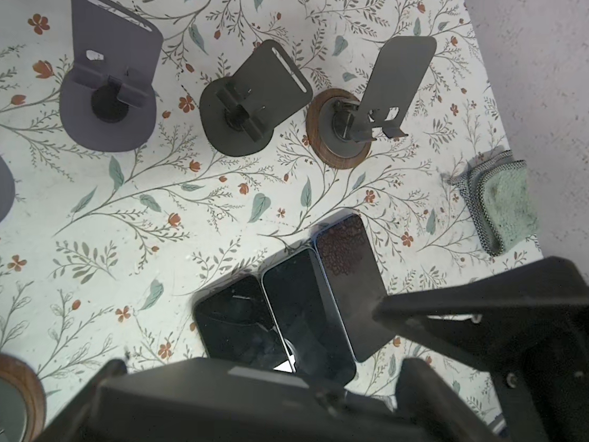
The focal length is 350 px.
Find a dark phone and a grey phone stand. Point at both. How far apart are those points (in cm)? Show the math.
Dark phone: at (233, 316), depth ≈ 33.5 cm
Grey phone stand: at (106, 94), depth ≈ 31.2 cm
Gap in the image plane ≈ 22.0 cm
Depth gap = 33.5 − 31.2 = 2.3 cm
Straight-line distance = √(gap in the image plane² + depth gap²) = √(22.0² + 2.3²) = 22.1 cm
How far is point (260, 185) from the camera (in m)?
0.37
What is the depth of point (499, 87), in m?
0.61
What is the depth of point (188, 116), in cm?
35.0
